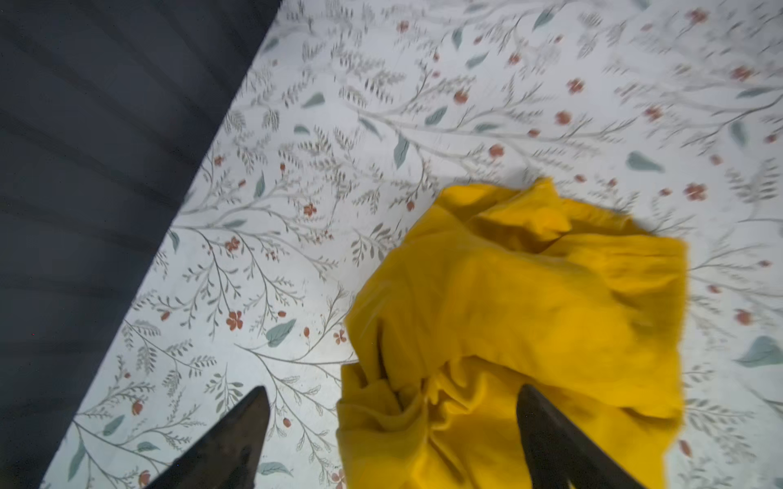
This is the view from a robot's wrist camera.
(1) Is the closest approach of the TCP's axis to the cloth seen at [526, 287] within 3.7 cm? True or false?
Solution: false
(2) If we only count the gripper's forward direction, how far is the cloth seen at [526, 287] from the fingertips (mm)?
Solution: 62 mm
